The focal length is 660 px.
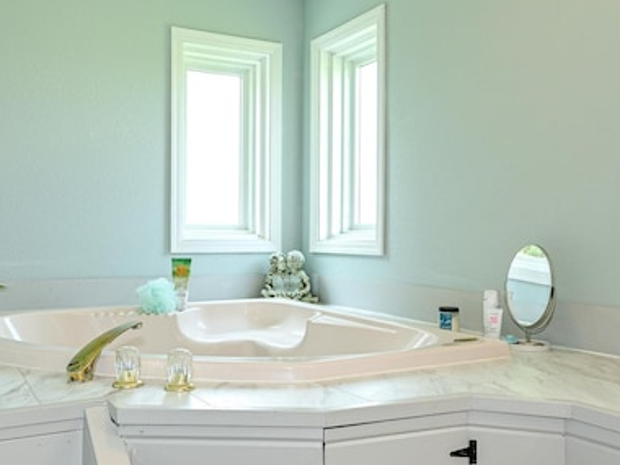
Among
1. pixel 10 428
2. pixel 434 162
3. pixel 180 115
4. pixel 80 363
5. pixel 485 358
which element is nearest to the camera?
pixel 10 428

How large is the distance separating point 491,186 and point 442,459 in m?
1.14

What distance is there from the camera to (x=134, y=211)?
302 centimetres

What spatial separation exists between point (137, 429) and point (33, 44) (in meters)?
2.10

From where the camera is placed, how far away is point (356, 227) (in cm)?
319

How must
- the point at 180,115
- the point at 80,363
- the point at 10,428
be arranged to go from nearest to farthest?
the point at 10,428 < the point at 80,363 < the point at 180,115

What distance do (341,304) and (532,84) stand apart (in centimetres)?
135

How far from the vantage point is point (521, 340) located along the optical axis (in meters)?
2.17

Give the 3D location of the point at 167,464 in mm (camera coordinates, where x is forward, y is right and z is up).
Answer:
(1307, -286, -463)

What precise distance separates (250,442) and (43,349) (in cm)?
71

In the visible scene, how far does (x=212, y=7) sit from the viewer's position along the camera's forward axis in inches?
126

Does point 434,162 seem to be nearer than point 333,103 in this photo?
Yes

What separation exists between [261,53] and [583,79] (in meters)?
1.75

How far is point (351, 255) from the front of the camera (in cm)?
303

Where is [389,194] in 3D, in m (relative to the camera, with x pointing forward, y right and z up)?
(2.80, 0.33, 0.16)

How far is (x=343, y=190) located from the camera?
3240 millimetres

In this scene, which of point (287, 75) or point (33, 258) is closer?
point (33, 258)

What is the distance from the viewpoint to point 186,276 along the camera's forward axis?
288 cm

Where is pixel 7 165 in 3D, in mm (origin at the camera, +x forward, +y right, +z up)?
(2748, -1290, 285)

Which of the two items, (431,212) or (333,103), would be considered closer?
(431,212)

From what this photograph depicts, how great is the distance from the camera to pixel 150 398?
1377 millimetres

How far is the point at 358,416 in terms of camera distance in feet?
4.44

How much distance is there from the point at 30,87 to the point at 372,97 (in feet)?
5.08
